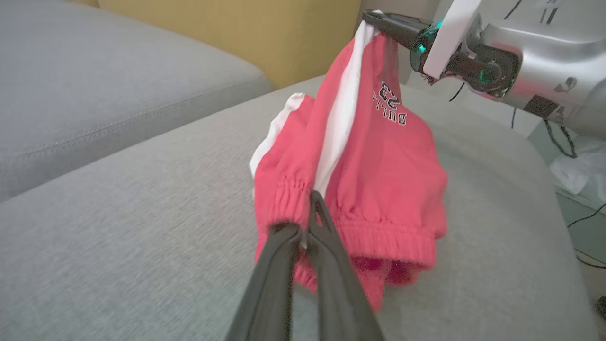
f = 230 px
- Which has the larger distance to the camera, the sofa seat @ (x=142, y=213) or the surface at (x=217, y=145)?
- The surface at (x=217, y=145)
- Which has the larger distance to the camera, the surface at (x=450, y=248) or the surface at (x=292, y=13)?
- The surface at (x=292, y=13)
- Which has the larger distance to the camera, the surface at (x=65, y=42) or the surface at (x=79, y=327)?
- The surface at (x=65, y=42)
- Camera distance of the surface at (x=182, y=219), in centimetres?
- 17.8cm
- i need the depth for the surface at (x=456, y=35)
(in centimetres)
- 19.3cm
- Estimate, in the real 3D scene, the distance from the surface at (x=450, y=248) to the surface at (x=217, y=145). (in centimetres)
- 24.6cm
